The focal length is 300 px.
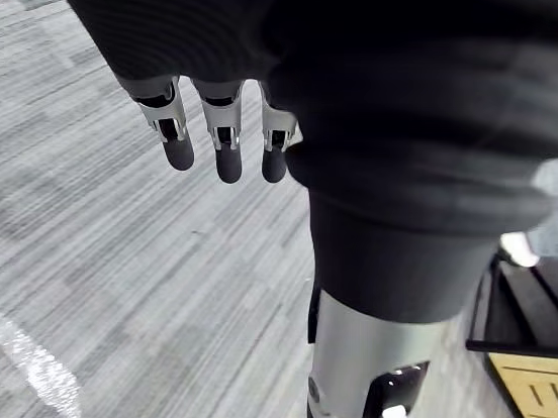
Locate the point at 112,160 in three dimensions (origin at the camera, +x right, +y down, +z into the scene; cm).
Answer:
(-35.4, -10.4, 66.3)

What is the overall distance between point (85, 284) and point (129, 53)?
614mm

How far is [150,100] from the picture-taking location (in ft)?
0.42

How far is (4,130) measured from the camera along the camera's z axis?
1.859ft

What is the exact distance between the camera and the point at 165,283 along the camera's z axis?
0.67 metres

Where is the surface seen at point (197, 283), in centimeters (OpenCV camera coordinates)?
(-19.0, 17.4, 70.9)

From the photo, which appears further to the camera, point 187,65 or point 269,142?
point 269,142

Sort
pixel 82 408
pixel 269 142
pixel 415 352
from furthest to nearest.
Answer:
pixel 82 408, pixel 269 142, pixel 415 352

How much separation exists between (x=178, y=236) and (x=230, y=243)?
137mm

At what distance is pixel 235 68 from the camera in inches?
3.46

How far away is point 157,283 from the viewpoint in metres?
0.66

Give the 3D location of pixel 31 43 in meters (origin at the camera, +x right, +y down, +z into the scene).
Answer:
(-0.494, -0.330, 0.629)

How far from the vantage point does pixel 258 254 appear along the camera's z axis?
83.3 centimetres

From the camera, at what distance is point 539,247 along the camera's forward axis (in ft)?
3.58

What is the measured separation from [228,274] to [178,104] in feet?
2.17

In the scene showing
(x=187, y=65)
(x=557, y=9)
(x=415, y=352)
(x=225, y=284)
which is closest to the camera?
(x=557, y=9)

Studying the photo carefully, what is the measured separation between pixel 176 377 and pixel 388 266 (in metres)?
0.71

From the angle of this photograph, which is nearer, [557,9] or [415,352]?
[557,9]

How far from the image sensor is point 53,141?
1.993ft

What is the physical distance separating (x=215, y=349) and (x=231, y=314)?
8.6 cm

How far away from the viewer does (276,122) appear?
0.15 metres

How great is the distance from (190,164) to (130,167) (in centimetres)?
56.3

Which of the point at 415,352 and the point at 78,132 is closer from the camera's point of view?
the point at 415,352
